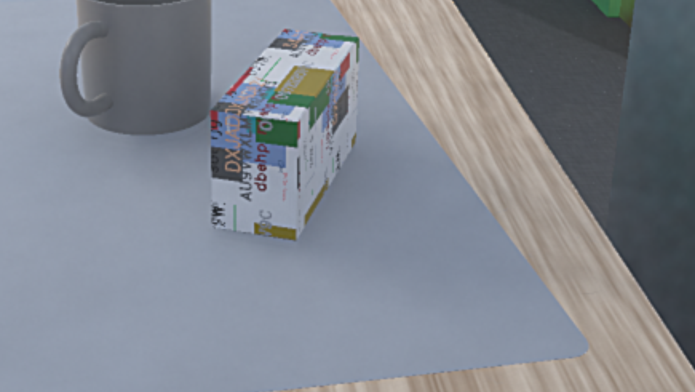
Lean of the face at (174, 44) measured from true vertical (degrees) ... 1
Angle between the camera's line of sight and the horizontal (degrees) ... 27
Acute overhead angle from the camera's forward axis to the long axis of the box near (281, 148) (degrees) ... 13
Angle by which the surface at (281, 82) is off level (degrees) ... 0
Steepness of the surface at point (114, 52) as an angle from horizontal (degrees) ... 89
